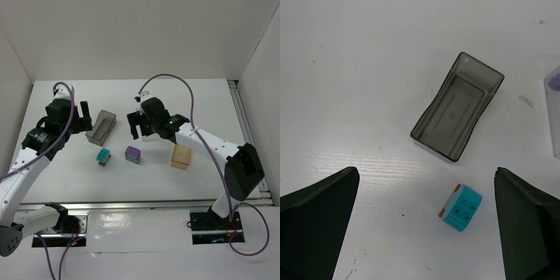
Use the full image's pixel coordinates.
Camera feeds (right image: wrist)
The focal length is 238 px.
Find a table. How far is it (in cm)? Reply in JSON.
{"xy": [328, 90], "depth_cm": 41.0}
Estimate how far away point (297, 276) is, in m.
0.086
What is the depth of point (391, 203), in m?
0.390
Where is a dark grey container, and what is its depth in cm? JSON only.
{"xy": [458, 107], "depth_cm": 42.2}
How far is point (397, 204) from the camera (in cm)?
39.0
